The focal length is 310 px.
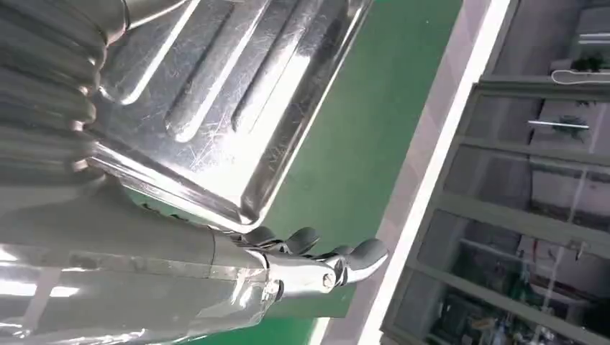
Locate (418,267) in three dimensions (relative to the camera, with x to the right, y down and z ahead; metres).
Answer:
(0.915, 0.763, 2.527)

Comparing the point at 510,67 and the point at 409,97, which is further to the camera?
the point at 510,67

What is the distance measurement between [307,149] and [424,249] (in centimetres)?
246.1

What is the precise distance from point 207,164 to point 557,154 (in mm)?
2788

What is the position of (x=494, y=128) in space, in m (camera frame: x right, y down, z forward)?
(1.594, -0.390, 2.611)

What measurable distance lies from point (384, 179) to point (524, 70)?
284.2 centimetres

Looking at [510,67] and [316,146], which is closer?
[316,146]

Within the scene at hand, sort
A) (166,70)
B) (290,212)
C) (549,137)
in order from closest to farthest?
(166,70) < (290,212) < (549,137)

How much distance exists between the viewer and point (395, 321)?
2480mm

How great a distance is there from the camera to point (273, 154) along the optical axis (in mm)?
268

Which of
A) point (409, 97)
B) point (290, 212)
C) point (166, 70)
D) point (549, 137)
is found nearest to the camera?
point (166, 70)

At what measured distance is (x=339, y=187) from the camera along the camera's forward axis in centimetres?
50.9

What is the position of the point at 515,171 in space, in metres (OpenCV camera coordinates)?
(1.673, -0.023, 2.464)

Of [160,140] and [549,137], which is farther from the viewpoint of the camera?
[549,137]

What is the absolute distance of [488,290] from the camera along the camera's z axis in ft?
7.21

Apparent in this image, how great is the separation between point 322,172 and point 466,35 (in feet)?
8.95

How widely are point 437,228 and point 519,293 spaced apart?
703 millimetres

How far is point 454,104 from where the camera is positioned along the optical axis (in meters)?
2.65

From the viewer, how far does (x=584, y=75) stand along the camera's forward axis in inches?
86.48

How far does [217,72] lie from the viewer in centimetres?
22.2

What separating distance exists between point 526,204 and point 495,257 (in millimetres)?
476

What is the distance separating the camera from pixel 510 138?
2.53 metres

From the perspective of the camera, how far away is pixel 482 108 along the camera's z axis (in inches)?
105.92
